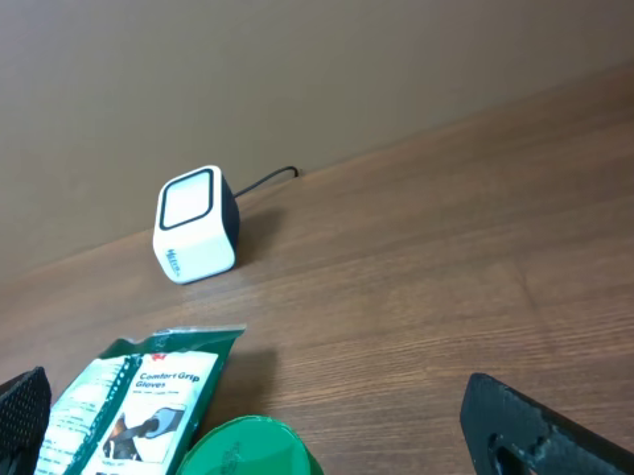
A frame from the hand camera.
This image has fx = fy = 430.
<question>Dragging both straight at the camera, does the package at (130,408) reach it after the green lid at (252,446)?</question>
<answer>yes</answer>
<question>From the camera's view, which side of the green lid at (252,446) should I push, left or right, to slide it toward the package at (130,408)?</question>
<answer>right</answer>
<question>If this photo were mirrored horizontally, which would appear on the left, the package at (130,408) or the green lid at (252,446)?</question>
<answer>the green lid</answer>
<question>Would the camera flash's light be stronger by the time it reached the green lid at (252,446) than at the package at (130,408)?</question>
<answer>yes</answer>
